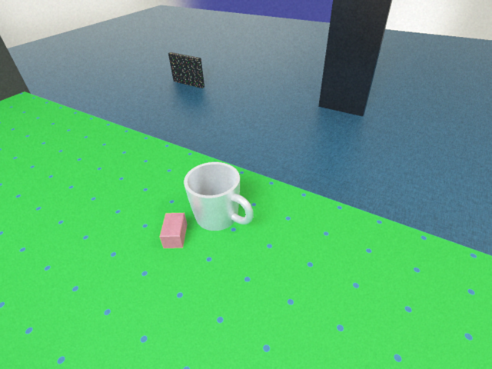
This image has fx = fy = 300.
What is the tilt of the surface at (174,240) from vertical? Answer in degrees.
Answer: about 1 degree
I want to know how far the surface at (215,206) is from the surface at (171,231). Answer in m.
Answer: about 0.067 metres
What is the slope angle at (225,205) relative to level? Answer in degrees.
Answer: about 86 degrees
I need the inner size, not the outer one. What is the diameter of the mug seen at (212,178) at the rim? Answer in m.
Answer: about 0.066 metres
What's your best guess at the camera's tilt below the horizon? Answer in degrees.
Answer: about 41 degrees
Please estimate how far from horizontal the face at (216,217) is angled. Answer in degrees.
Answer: about 84 degrees
